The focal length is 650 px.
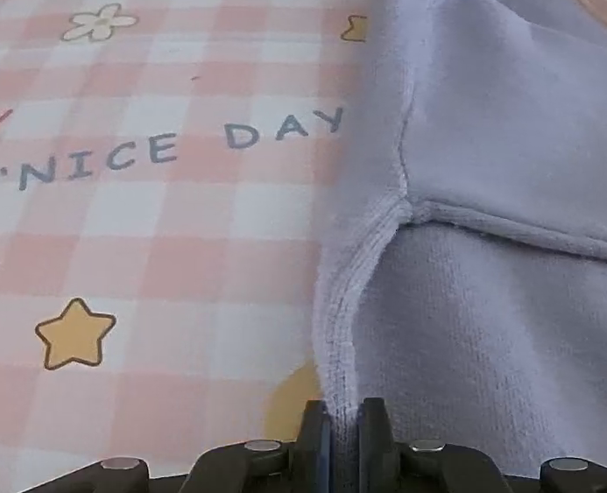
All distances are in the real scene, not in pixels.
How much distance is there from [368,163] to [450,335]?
0.217 ft

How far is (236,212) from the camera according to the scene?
22.4 cm

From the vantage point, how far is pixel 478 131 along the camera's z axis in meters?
0.217

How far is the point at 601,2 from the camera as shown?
312 mm

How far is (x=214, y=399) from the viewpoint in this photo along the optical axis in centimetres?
17.8

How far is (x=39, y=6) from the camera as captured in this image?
328 millimetres

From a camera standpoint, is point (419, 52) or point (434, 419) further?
point (419, 52)

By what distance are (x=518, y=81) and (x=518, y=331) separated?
4.42 inches

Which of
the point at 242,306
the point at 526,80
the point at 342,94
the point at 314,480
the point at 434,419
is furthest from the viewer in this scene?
the point at 342,94

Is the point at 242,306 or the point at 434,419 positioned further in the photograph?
the point at 242,306

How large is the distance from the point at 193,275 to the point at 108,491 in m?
0.126

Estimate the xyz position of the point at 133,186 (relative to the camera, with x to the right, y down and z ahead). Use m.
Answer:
(-0.062, -0.022, 0.233)

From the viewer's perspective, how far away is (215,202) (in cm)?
22.7

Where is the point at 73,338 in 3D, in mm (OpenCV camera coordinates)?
(-71, 28, 190)

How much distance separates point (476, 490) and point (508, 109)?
17.4 cm

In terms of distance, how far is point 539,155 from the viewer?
0.211 meters

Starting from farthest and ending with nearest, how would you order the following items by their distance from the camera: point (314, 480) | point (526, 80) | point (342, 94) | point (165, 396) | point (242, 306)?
point (342, 94) > point (526, 80) > point (242, 306) > point (165, 396) > point (314, 480)

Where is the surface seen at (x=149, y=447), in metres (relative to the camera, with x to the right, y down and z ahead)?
(-0.042, 0.054, 0.168)

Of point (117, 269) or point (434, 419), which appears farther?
point (117, 269)

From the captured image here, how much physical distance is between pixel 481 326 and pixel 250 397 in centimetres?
6.6

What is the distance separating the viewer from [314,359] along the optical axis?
0.558ft

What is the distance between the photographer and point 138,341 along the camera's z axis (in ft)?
0.623

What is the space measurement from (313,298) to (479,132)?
8.1cm
